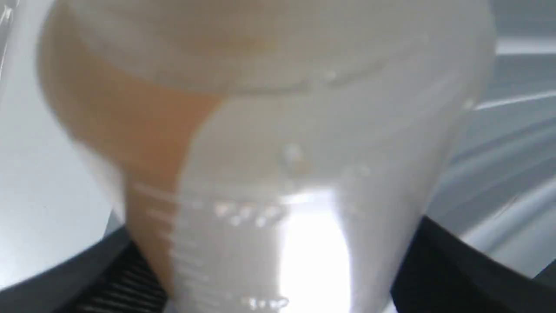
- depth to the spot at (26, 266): 15.5 inches
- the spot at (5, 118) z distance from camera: 11.4 inches
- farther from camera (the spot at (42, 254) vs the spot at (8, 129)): the spot at (42, 254)
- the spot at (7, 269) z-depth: 14.9 inches
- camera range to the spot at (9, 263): 14.8 inches
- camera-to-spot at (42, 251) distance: 15.6 inches
